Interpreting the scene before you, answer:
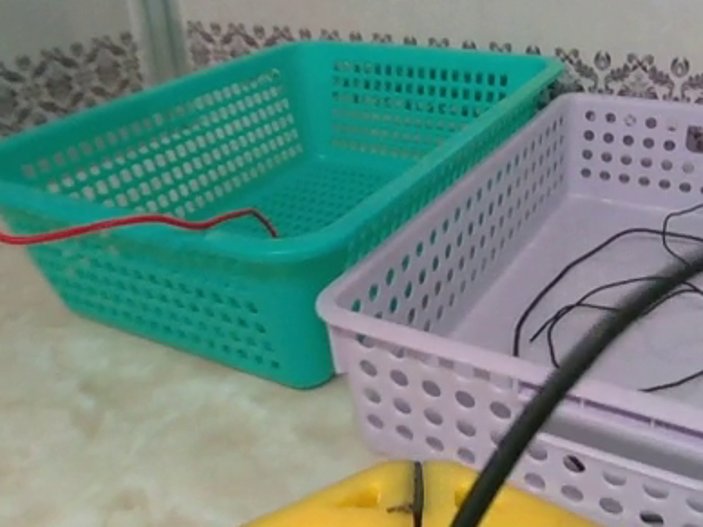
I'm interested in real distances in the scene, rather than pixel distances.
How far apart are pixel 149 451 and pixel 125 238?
0.102 meters

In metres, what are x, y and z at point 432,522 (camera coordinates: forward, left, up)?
(0.075, -0.008, -0.027)

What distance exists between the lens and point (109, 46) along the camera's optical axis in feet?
2.498

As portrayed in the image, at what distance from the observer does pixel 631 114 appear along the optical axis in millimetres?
498

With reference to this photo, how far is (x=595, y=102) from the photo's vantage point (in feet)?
1.671

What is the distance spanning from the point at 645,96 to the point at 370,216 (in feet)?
1.127

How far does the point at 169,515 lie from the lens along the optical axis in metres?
0.312

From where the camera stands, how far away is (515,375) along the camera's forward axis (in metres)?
0.242

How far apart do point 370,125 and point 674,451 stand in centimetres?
45.2

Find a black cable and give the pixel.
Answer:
[562, 368]

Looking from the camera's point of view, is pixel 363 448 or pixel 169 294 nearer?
pixel 363 448

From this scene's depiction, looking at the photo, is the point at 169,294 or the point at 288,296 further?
the point at 169,294

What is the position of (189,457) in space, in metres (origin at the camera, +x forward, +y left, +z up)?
(0.342, 0.074, -0.089)

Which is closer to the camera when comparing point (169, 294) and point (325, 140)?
point (169, 294)

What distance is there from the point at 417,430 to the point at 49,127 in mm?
311

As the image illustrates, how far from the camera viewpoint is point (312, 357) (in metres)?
0.354

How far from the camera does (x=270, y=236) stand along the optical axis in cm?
53.1

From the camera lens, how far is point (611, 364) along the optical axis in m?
0.364
